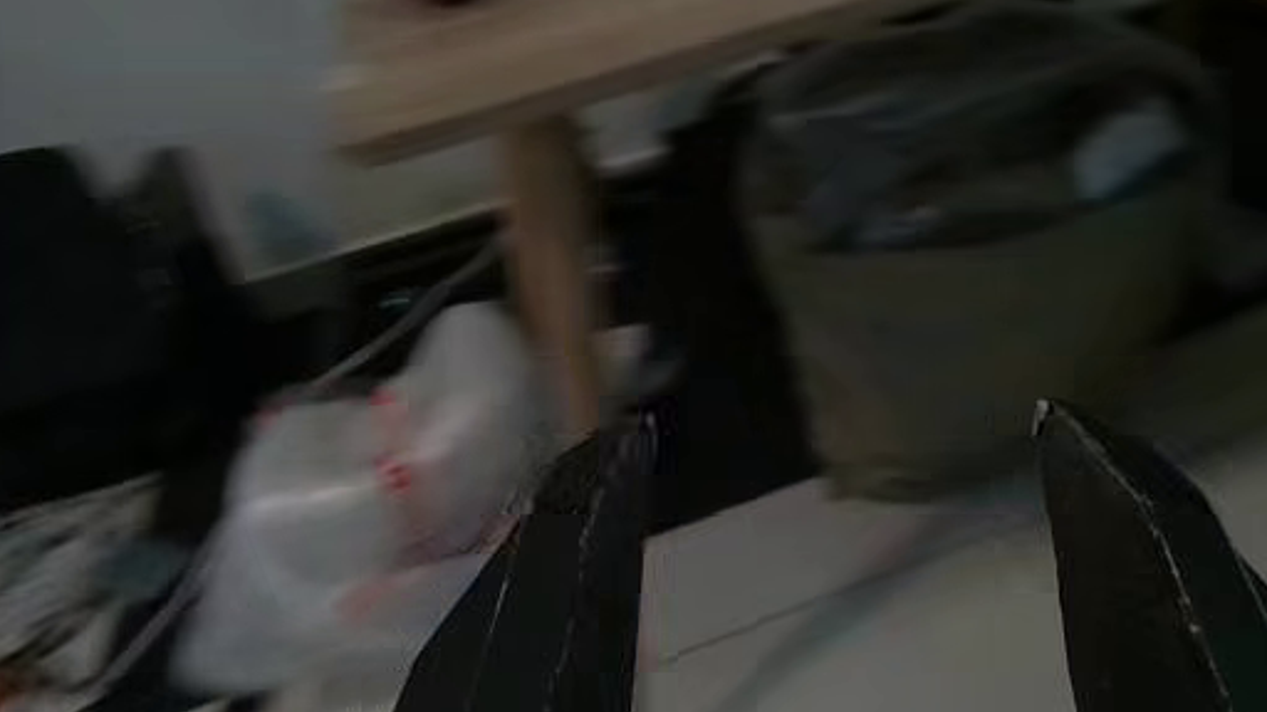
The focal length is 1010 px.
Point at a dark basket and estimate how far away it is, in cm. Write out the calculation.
Location: (993, 268)
Edge pixels: (772, 305), (1221, 159)
Apparent size = sqrt((1221 - 772)^2 + (305 - 159)^2) = 472 px
Physical size ≈ 47.4 cm
Depth = focal length * physical size / apparent size = 1010 * 47.4 / 472 = 101.4 cm
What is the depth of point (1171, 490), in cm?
8.6
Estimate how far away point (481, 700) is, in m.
0.07
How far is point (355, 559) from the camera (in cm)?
105.4
